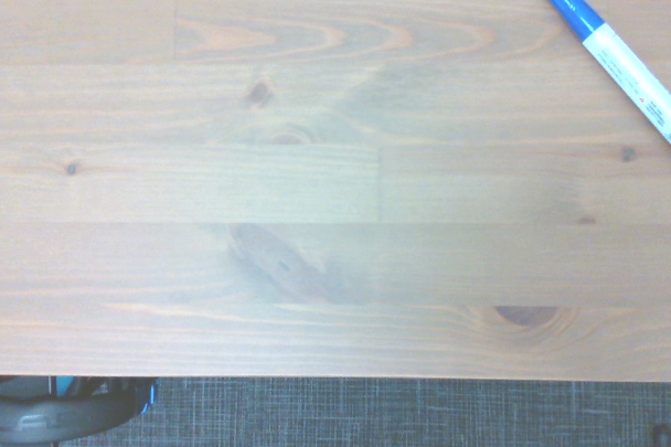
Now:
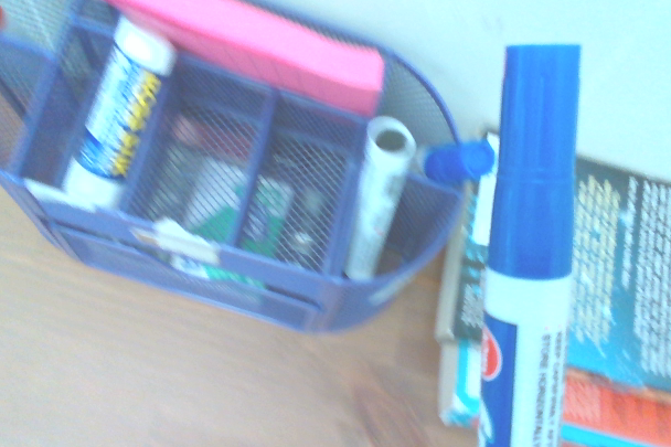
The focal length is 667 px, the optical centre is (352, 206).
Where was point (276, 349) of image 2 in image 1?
out of view
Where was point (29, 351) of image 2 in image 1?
out of view
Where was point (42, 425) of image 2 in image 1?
[104, 41]
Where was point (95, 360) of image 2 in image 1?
out of view
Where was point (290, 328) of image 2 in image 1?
out of view
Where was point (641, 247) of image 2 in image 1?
out of view
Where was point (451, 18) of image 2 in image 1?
out of view
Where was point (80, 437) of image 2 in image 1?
[136, 42]
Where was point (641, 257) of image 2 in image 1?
out of view
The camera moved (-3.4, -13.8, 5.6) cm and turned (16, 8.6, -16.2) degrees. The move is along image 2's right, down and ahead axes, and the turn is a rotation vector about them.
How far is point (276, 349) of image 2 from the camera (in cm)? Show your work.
Same point in image 1: out of view, so can't triangulate
Estimated depth ≈ 35.3 cm
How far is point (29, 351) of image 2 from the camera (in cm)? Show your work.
Same point in image 1: out of view, so can't triangulate
Estimated depth ≈ 33.2 cm
